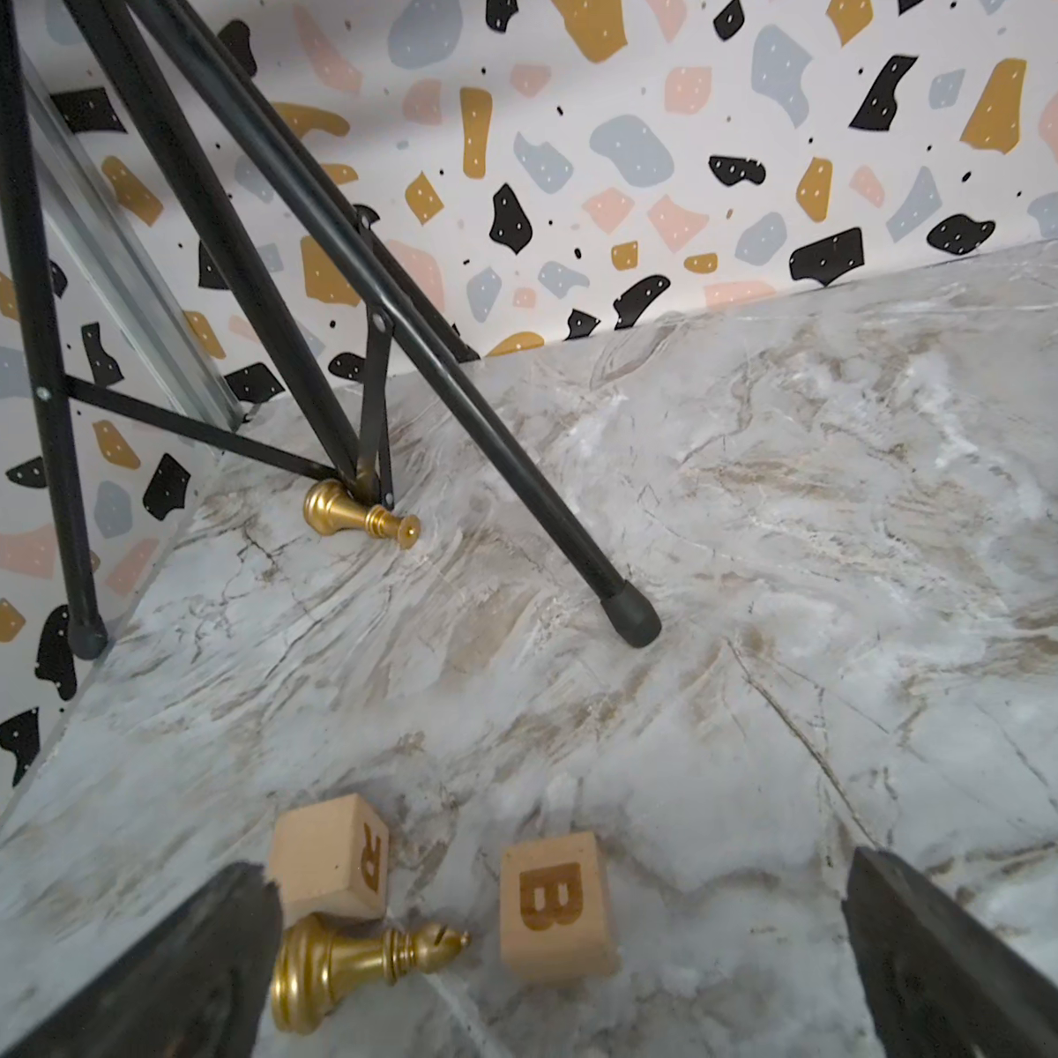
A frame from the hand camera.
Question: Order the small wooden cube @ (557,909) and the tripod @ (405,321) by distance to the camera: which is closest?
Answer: Looks like the small wooden cube.

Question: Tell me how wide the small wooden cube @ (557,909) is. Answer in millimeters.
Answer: About 32 millimeters, judging by the image.

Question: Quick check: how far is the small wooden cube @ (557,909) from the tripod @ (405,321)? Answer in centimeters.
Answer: Straight line: 18.2 centimeters.

